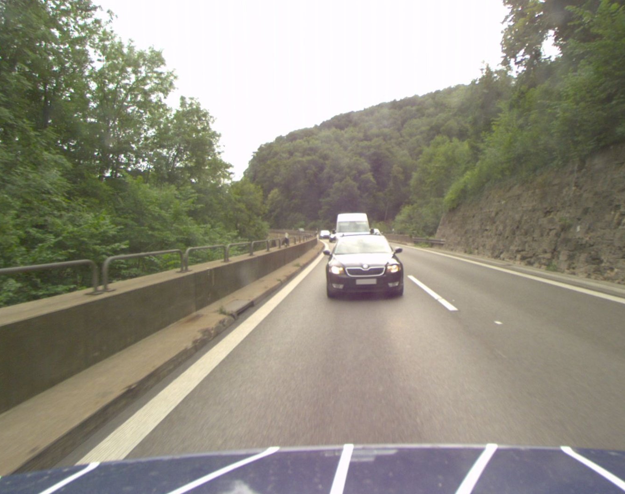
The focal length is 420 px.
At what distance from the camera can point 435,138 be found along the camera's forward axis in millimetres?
66896

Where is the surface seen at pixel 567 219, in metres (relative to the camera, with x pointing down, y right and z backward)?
(-0.91, 8.54, -13.33)

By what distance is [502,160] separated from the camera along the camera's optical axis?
21113 millimetres

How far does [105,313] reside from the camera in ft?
16.2

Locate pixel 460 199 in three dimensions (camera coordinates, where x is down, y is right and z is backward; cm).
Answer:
(-332, 1037, -2839)

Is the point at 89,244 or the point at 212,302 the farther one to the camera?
the point at 89,244

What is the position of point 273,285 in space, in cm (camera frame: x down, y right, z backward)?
(109, -104, -1243)

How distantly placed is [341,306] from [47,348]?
5982mm

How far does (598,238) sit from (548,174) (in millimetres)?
5385

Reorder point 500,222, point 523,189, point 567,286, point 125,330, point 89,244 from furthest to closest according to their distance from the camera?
point 500,222
point 523,189
point 89,244
point 567,286
point 125,330

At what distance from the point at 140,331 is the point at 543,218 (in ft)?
47.8

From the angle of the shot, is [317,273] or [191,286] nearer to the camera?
[191,286]

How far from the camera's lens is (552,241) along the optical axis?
1380cm

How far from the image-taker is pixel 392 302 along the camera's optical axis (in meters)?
9.37

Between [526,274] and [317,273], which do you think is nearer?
[526,274]

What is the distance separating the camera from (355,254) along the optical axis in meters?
12.7

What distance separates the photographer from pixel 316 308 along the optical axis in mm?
9195

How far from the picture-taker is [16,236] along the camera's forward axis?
11.2 meters

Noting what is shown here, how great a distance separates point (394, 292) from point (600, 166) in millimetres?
7919

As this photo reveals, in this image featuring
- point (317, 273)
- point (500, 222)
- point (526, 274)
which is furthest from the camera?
point (500, 222)

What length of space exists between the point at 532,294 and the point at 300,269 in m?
9.44

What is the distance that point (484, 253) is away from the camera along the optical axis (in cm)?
2051

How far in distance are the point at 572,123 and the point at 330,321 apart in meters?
12.1
